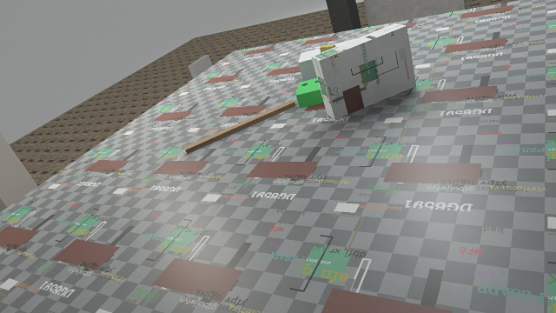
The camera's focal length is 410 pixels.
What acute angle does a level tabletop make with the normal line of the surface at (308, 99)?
Around 0°.
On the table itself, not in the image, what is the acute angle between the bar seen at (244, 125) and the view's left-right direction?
Around 20°.
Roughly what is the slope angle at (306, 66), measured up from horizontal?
Around 89°.
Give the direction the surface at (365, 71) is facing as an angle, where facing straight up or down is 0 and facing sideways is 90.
Around 90°.
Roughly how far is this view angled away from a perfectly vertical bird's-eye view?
Around 63°.
